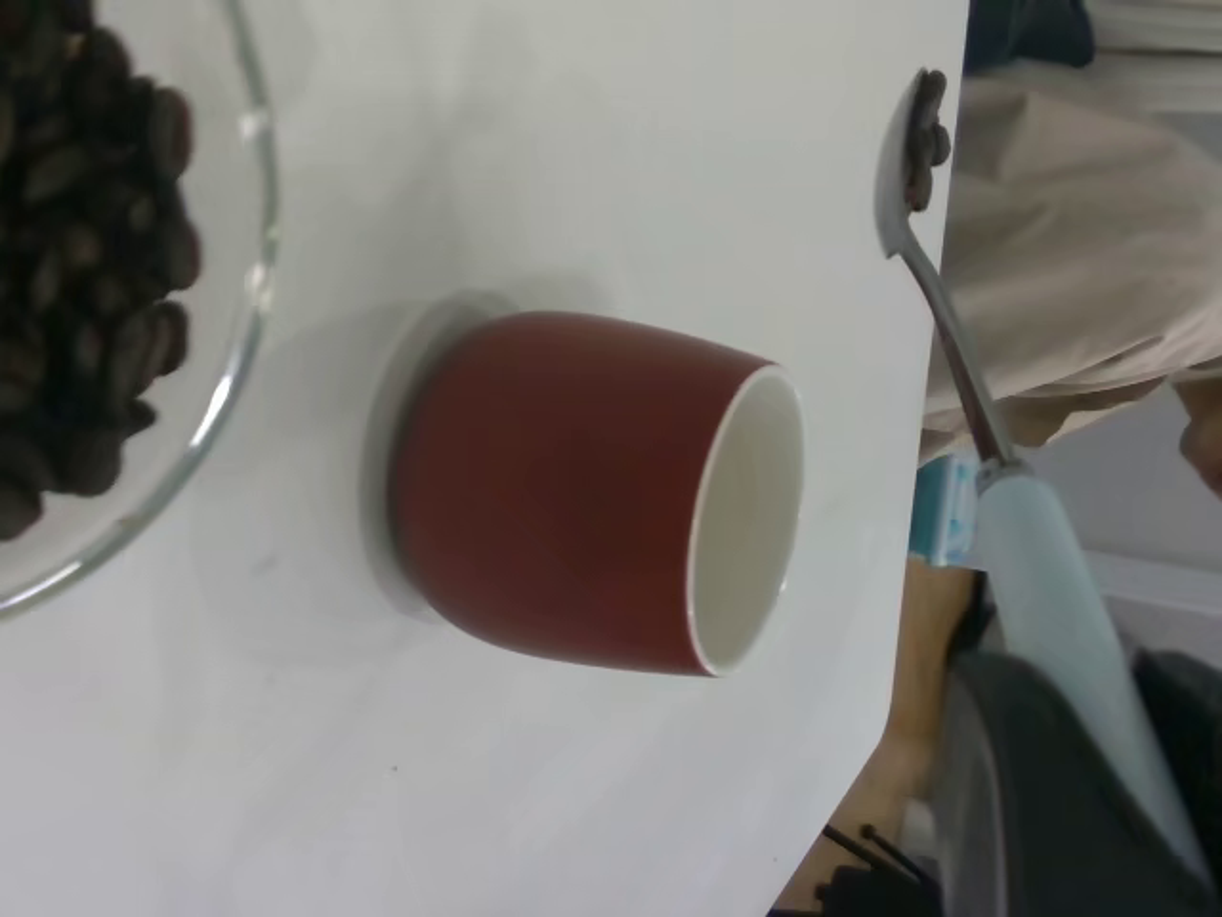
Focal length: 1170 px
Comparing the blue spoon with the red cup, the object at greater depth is the red cup.
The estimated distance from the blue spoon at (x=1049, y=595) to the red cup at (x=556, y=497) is 16.9 centimetres.
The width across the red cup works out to 11.6 centimetres.
